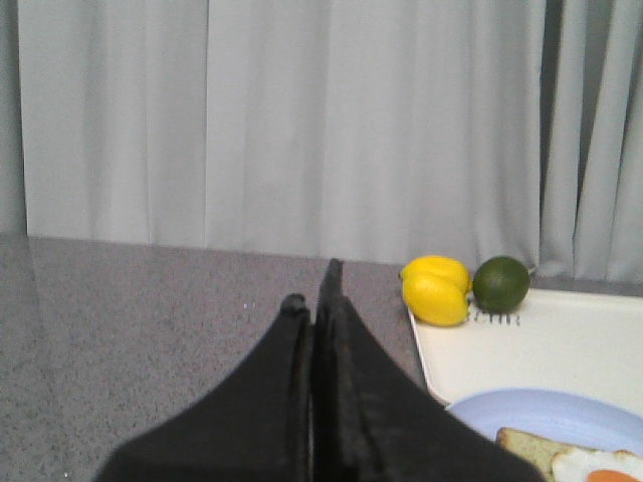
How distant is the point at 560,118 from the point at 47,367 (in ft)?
2.300

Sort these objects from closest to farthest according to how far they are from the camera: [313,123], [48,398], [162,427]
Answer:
[162,427] < [48,398] < [313,123]

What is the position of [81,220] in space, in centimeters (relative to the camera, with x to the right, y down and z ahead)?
(-38.5, 0.3, 79.6)

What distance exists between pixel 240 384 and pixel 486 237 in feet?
2.483

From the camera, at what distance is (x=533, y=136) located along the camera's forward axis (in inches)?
27.57

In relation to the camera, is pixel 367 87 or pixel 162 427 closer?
pixel 162 427

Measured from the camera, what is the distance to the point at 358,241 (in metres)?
0.787

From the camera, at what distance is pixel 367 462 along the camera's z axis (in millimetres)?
57

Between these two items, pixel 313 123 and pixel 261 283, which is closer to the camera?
pixel 261 283

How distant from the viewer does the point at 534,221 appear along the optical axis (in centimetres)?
74.4

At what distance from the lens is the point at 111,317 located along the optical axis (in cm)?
57.8

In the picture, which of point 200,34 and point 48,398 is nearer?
point 48,398

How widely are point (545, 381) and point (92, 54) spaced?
730mm

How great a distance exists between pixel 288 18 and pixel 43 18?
0.358 metres

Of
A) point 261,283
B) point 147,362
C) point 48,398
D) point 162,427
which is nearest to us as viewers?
point 162,427

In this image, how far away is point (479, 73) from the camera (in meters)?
0.706

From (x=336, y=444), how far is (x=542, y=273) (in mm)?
793

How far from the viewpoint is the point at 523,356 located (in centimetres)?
55.0

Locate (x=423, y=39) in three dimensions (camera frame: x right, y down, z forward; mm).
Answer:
(143, -253, 700)

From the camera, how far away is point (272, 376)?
0.251 feet

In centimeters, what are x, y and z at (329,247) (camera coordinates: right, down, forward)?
(1.1, 4.6, 79.1)

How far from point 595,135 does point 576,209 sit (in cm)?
11.3

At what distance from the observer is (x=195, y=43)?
2.342 ft
